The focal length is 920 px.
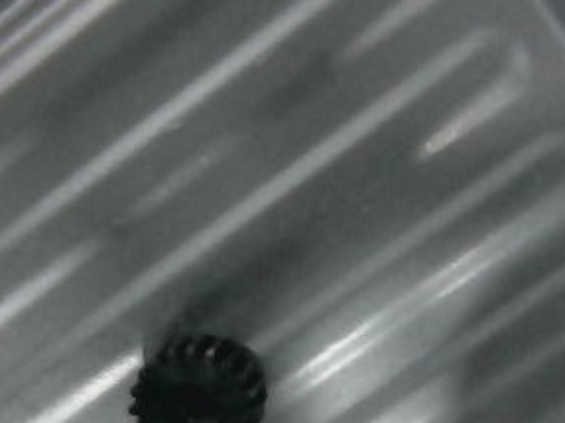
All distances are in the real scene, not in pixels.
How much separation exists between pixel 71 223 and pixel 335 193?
4.4 cm

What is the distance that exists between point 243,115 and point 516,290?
53 mm

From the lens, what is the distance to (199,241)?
152 millimetres

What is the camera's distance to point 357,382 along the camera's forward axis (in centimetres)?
15.2

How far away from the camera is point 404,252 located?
0.15m

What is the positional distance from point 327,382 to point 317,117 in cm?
4.4

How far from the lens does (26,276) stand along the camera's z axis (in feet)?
0.51

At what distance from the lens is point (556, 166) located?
0.478 feet

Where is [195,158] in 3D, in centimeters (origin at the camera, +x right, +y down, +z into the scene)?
(-1.4, -0.9, 15.0)

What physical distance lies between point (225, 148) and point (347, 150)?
0.065 feet

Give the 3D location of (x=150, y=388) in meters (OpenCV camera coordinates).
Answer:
(-0.021, 0.028, 0.144)

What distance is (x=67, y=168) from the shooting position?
0.15 meters

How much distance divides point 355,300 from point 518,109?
0.04 m

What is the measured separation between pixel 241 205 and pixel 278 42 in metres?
0.03

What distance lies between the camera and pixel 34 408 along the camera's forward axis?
0.516 ft

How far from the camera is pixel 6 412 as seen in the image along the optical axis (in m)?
0.16

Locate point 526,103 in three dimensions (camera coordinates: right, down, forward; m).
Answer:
(0.039, -0.017, 0.145)

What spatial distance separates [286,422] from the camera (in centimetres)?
15.4
